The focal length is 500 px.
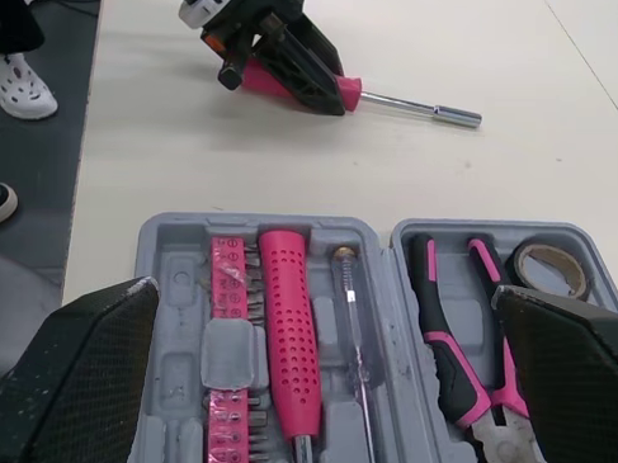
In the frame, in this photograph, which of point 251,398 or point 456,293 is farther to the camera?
point 456,293

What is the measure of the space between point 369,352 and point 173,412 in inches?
3.55

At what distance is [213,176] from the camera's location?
0.296 meters

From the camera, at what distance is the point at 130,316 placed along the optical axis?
8.4cm

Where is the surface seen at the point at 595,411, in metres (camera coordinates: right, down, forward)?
(0.040, 0.025, 0.069)

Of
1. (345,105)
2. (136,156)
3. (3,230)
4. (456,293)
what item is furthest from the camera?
(3,230)

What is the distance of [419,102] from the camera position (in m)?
0.361

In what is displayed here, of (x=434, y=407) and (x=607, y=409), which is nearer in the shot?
(x=607, y=409)

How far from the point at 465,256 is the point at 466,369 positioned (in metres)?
0.071

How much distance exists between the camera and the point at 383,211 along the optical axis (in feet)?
0.974

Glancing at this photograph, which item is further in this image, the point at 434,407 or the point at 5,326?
the point at 5,326

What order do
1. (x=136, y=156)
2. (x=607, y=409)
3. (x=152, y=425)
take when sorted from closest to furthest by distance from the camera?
(x=607, y=409), (x=152, y=425), (x=136, y=156)

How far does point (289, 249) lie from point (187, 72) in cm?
17.5

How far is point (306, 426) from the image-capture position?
199 millimetres

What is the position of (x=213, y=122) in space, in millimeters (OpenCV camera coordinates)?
(-62, -70, 324)

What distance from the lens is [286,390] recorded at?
0.206 metres

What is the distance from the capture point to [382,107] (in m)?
0.352

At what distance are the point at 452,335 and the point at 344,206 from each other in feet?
0.330

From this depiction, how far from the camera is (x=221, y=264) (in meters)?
0.239

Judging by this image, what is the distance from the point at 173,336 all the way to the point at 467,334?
14.2 centimetres

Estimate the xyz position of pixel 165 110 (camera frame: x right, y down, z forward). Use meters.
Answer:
(-0.094, -0.078, 0.325)

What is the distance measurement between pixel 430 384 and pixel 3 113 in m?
1.336

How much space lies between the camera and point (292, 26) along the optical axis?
31.7cm
